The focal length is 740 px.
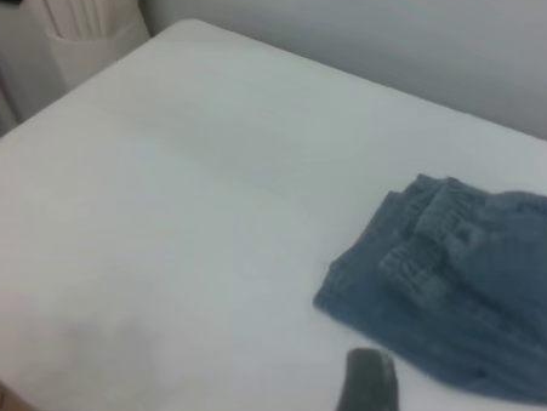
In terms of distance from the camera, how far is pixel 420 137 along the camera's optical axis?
91.4 cm

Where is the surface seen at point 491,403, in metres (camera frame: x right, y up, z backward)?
(0.193, -0.175, -0.651)

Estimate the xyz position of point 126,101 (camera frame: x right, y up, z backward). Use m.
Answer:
(-0.196, 0.140, -0.999)

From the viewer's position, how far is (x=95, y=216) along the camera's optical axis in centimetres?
86.1

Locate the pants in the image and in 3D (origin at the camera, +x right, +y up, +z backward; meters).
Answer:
[493, 287], at (0.201, -0.076, -0.671)

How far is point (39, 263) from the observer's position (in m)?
0.82

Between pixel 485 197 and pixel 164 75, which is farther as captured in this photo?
pixel 164 75

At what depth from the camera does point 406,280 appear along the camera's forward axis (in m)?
0.70

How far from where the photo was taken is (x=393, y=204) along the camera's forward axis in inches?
31.77

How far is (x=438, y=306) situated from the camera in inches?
26.89

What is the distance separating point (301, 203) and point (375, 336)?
20.2cm

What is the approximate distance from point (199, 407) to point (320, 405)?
0.11 m

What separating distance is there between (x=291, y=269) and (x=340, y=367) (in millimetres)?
127

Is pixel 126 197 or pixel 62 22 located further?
pixel 62 22

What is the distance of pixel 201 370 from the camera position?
0.70 m

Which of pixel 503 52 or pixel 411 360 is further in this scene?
pixel 503 52

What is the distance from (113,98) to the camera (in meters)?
1.01

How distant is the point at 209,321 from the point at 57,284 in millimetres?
178
